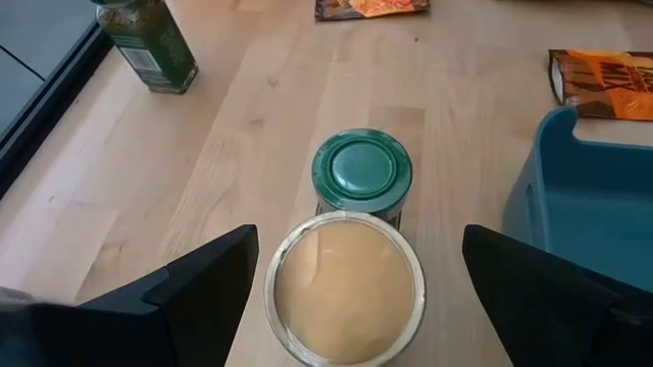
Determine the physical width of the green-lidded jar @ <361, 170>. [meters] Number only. 0.043
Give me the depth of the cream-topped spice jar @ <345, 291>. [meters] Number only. 0.119
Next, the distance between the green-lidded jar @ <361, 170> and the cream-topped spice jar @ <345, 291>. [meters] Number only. 0.052
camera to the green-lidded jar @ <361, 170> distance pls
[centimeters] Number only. 14.5
